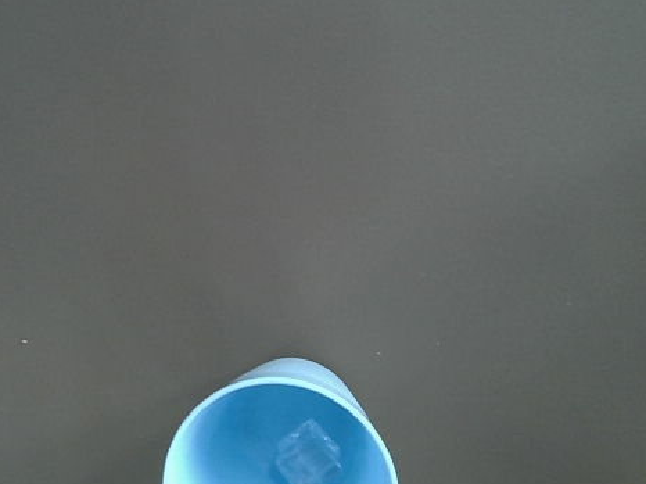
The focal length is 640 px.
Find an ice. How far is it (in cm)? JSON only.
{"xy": [308, 458], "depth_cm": 28.3}
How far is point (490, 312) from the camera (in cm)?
27.2
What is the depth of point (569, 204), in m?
0.26
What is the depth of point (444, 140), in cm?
27.0
